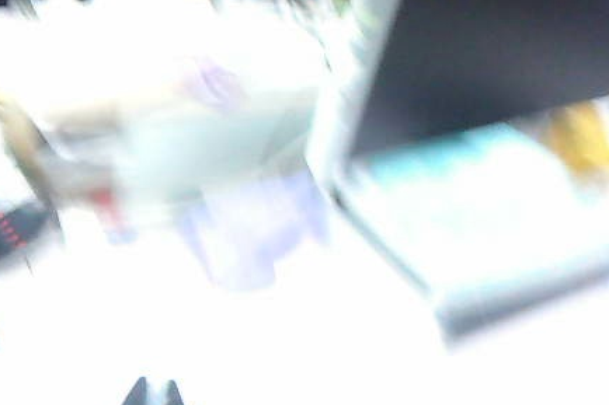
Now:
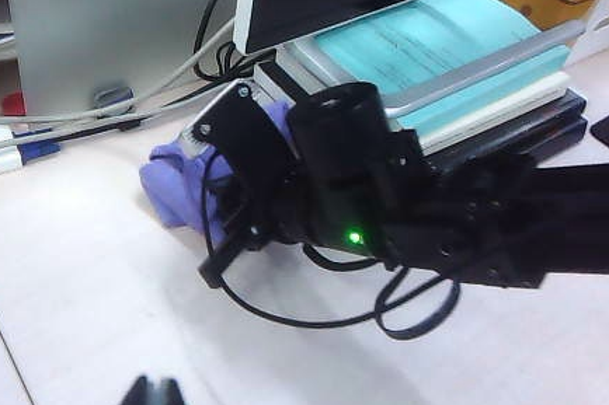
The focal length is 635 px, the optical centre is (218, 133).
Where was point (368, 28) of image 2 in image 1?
[416, 156]
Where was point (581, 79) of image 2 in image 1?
out of view
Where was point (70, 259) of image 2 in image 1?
[142, 336]
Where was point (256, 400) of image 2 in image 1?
out of view
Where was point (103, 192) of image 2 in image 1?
[172, 279]
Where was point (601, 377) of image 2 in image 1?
out of view
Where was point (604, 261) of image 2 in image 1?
moved
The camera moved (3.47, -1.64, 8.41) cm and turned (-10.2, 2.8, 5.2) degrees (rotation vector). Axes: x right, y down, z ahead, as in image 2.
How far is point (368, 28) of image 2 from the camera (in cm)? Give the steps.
Match in image 1: (416, 156)
Lens distortion: small
With the camera's turn undone = (416, 156) rotated by (10.2, -2.8, -5.2) degrees = (381, 26)
Disparity in x = 381 − 368 = 13 px
Pixels from centre = 381 − 218 = 163 px
Depth = (focal length × move right − pixels from centre × move ahead) ÷ disparity = (635 × 3.47 − 163 × 8.41) ÷ 13 = (2203.45 − 1370.83) ÷ 13 = 832.62 ÷ 13 = 64.0 cm
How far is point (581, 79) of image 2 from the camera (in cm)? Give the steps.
Match in image 1: out of view, so can't triangulate
Depth ≈ 79.2 cm
